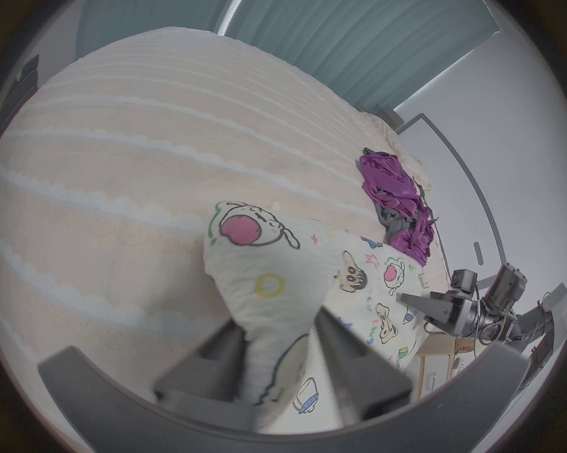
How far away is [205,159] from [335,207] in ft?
0.607

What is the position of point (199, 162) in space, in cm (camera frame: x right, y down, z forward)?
(-8.5, -6.6, 13.9)

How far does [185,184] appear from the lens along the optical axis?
12.4 cm

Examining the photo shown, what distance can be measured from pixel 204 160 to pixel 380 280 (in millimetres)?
280

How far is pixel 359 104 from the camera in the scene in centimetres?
122.8

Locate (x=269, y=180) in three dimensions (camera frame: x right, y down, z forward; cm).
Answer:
(-1.5, -5.6, 17.9)

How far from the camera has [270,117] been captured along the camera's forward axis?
24.1cm

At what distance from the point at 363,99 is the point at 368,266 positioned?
1.840 meters

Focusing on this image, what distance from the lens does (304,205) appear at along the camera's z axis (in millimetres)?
193

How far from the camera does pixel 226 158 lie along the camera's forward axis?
0.518 feet

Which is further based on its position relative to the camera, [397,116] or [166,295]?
[397,116]

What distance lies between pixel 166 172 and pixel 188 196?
35mm

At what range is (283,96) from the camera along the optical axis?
32.1cm

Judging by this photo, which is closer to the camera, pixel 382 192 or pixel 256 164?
pixel 256 164

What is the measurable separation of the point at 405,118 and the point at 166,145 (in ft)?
6.296

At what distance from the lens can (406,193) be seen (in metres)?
0.266

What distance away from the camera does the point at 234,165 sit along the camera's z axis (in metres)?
0.160

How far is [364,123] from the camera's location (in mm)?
785

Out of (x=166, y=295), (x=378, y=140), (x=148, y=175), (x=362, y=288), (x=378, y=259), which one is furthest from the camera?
(x=378, y=140)

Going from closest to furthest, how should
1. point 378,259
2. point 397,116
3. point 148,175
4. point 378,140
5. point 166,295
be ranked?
point 166,295 < point 148,175 < point 378,259 < point 378,140 < point 397,116

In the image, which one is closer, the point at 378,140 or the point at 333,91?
the point at 378,140

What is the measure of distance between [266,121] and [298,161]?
95 millimetres

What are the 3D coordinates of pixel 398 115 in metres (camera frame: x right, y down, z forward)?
(1.207, -1.154, 1.120)
